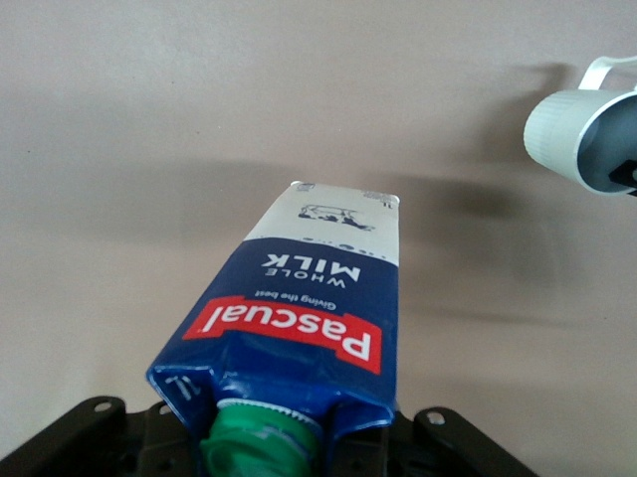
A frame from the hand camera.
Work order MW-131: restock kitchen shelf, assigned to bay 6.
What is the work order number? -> MW-131
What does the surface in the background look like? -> A plain, pale beige surface
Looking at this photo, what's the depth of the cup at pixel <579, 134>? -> 0.302 m
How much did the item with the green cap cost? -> Can't tell from the photo
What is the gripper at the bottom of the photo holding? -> A carton of milk
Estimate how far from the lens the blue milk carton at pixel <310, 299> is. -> 0.114 m
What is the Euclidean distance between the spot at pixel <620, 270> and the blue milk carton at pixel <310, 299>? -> 0.505 m
